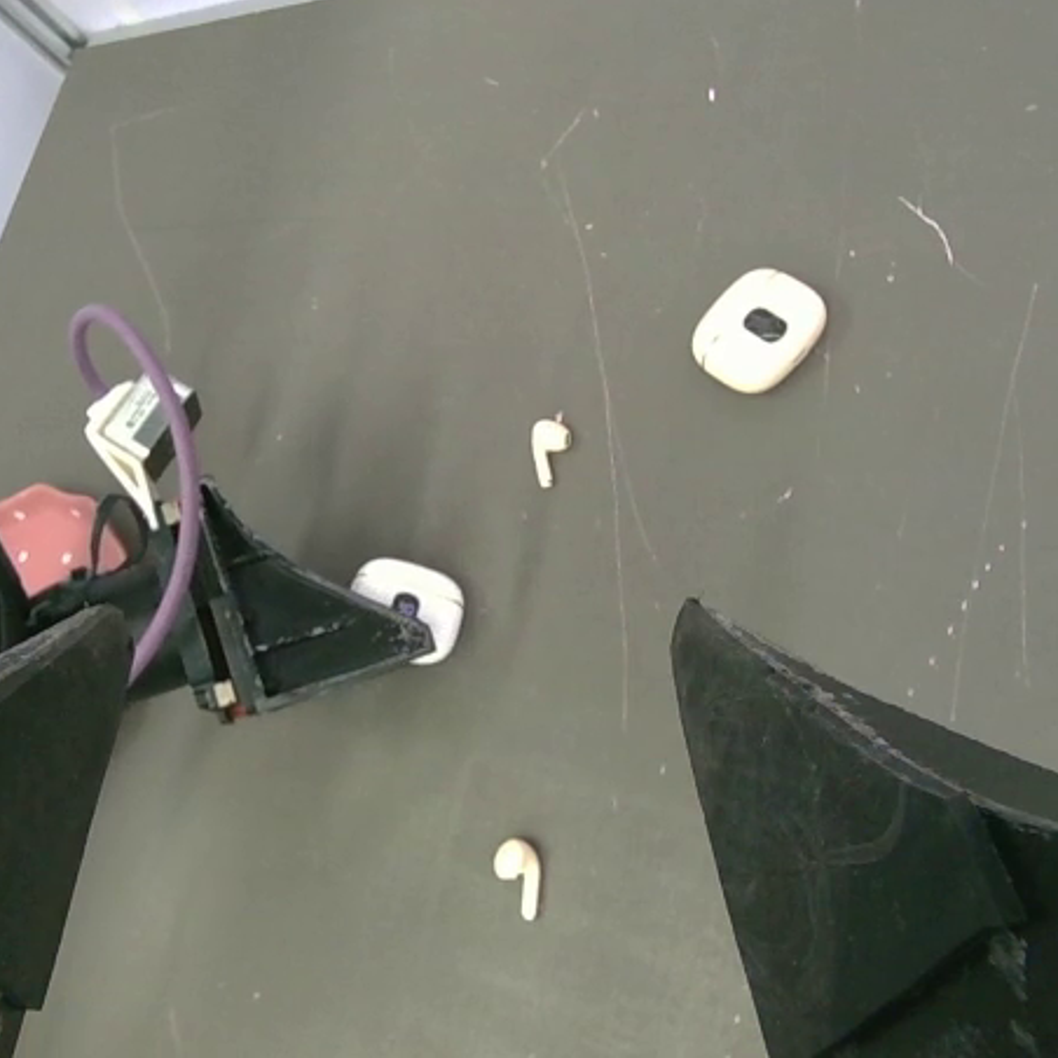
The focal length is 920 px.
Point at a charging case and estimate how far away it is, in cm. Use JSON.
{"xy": [764, 321], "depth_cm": 39.0}
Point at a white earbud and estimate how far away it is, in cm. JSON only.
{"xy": [551, 436], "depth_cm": 43.7}
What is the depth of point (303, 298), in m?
0.56
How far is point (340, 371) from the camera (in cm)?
52.4
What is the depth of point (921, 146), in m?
0.41
